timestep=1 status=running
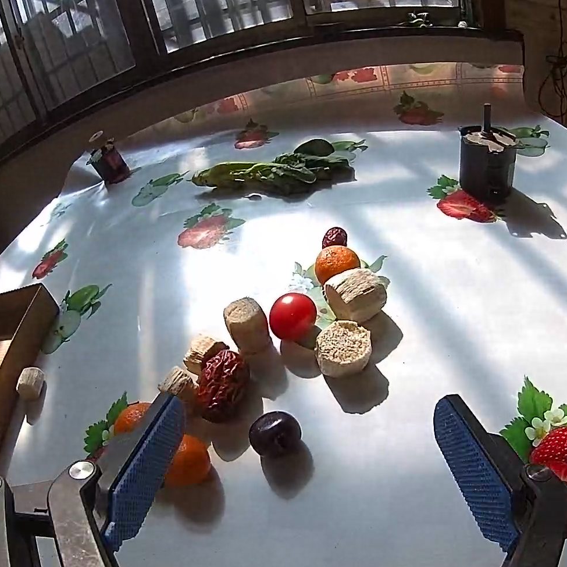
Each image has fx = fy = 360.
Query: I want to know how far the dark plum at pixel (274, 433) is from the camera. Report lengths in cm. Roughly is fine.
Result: 17
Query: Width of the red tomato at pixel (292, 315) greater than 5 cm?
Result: No
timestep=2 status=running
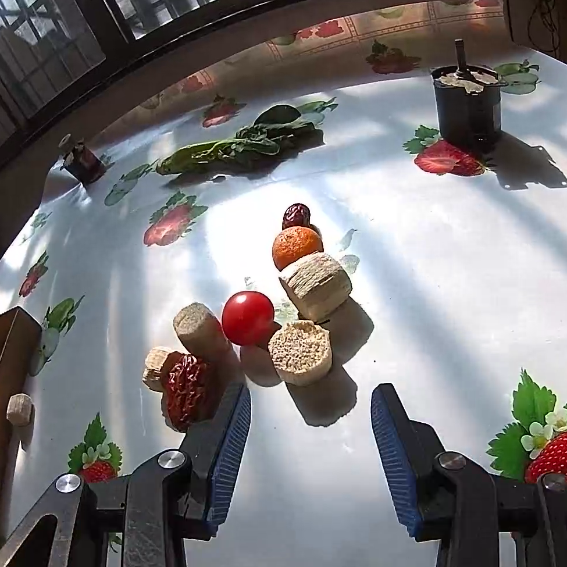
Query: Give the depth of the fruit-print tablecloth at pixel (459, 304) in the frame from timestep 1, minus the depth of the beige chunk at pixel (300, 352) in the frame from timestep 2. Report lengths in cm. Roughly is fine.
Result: 6
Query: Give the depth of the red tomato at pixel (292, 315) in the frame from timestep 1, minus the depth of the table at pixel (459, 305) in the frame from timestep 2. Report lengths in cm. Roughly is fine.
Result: 4
